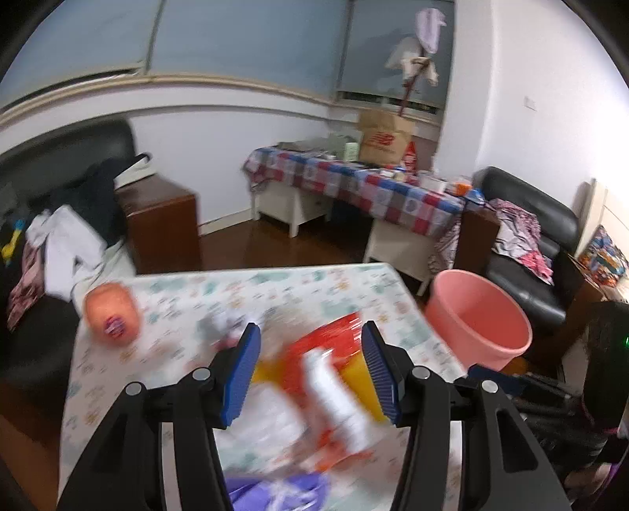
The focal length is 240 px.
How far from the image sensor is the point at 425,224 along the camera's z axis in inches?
40.74

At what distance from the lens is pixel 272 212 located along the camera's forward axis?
5.348ft

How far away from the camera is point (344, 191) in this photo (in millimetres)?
1217

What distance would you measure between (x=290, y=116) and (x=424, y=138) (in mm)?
1003

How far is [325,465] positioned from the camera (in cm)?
14.9

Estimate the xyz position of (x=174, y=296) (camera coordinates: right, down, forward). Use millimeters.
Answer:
(-200, 42, 308)

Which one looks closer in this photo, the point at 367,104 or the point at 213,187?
the point at 213,187

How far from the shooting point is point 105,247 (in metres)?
0.47

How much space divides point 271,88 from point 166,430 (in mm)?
1657

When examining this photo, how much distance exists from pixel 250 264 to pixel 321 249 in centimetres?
46.4

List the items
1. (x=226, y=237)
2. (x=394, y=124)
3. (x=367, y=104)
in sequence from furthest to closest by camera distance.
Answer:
1. (x=367, y=104)
2. (x=226, y=237)
3. (x=394, y=124)

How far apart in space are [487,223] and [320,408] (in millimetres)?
1008

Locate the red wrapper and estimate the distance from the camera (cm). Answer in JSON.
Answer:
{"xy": [330, 342], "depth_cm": 23.3}

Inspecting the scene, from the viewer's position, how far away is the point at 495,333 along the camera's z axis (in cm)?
39.0

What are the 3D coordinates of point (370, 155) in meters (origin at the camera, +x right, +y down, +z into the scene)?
(0.355, -0.696, 1.365)

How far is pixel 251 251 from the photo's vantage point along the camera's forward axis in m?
1.38

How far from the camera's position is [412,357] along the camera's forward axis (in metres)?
0.29

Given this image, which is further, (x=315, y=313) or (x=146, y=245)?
(x=146, y=245)
